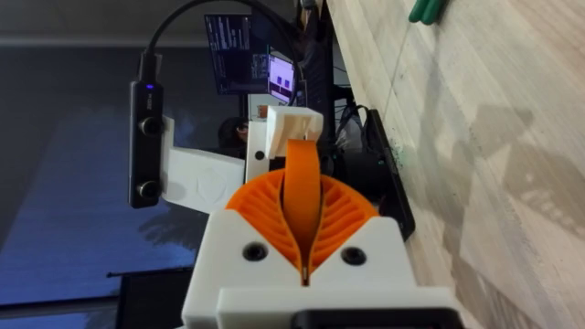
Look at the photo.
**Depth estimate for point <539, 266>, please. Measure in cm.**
23.1

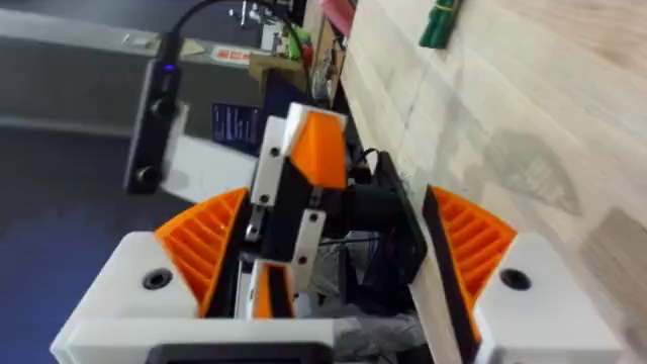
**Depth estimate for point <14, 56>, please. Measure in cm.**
223.3

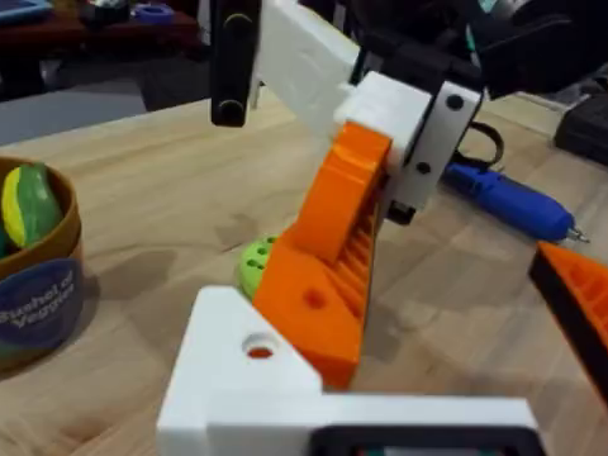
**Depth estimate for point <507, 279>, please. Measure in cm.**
44.4

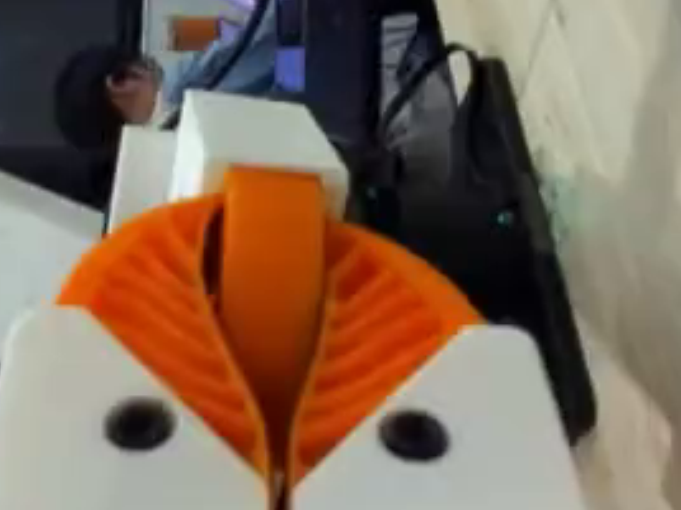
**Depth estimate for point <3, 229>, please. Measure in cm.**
31.2

